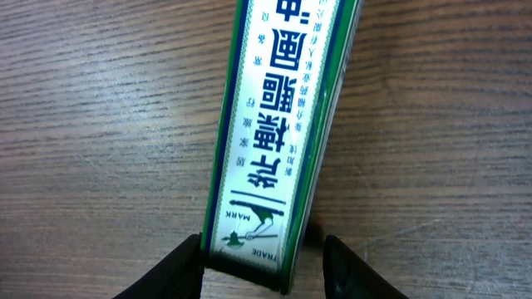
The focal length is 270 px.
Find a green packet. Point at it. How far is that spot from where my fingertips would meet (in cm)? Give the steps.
Where the fingertips would meet: pixel (262, 247), depth ≈ 9.5 cm
Green packet: pixel (293, 33), depth ≈ 6.8 cm
Forward = object depth - fingertip depth = 6.8 - 9.5 = -2.7 cm
Right of the fingertips ≈ 0.8 cm
Down from the fingertips ≈ -6.4 cm
Straight-line distance = sqrt(forward^2 + right^2 + down^2) = sqrt((-2.7)^2 + 0.8^2 + (-6.4)^2) = 7.0 cm
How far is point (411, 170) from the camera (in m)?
0.091
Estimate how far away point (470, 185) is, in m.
0.088
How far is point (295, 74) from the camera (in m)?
0.070
